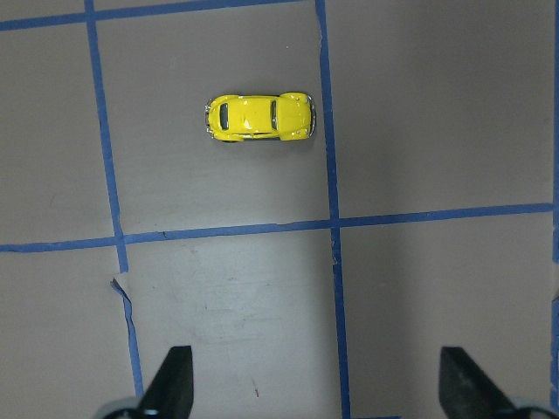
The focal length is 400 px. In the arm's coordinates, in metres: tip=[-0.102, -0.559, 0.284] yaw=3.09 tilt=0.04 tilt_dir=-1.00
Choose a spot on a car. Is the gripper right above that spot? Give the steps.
Car: pixel (238, 118)
Where the gripper would land: (300, 240)
Gap right in the image ≈ -0.060 m
Gap up in the image ≈ 0.130 m
Image right, in the arm's axes = (cos(yaw), sin(yaw)) = (cos(3.09), sin(3.09)) = (-0.999, 0.052)
Image up, in the arm's axes = (-sin(yaw), cos(yaw)) = (-0.052, -0.999)
Move = gap right × image right + gap up × image up = -0.060 × (-0.999, 0.052) + 0.130 × (-0.052, -0.999) = (0.053, -0.133) m
Goal = tip + move = (-0.102, -0.559) + (0.053, -0.133) = (-0.049, -0.692) m
Distance to move = √(0.053² + (-0.133)²) = 0.143 m
Lined up (within 0.02 m)? 0.143 ≥ 0.02, so no
